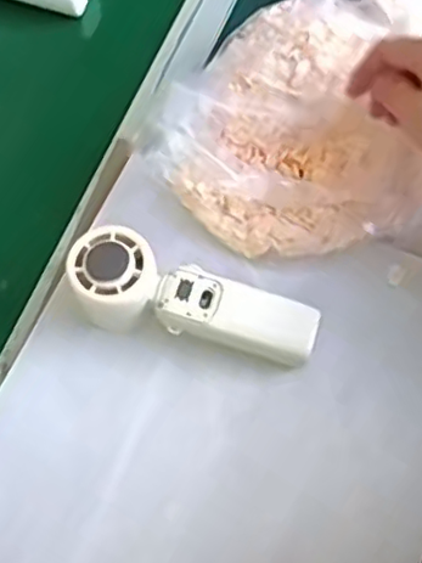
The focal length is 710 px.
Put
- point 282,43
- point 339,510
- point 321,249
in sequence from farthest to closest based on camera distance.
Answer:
point 282,43 > point 321,249 > point 339,510

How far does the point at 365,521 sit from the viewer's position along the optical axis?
444 mm

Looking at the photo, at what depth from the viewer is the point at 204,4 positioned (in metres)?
0.62

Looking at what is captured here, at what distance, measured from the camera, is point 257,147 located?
21.13 inches

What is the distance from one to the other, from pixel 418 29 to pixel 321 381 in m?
0.26

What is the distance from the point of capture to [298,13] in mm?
564

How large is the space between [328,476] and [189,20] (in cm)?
39.1

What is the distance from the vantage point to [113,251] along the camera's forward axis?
462 mm

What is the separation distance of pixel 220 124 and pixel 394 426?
251 mm

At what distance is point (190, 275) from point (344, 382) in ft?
0.42

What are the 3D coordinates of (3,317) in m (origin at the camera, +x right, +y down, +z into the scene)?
(-0.153, 0.027, 0.529)

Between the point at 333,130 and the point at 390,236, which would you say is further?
the point at 333,130

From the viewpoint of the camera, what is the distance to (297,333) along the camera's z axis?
465 millimetres

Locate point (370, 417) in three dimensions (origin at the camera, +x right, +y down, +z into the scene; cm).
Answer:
(10.9, 9.3, 47.4)

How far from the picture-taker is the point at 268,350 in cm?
46.4

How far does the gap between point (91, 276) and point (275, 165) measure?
172 mm

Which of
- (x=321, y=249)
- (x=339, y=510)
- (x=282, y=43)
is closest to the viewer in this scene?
(x=339, y=510)

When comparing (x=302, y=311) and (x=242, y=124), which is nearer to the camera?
(x=302, y=311)

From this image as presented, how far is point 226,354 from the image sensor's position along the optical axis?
1.560 feet

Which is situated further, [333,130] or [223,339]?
[333,130]

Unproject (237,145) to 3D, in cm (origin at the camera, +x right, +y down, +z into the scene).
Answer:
(2.0, -10.0, 53.5)

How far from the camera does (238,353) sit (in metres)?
0.47

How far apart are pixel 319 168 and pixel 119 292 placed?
180mm
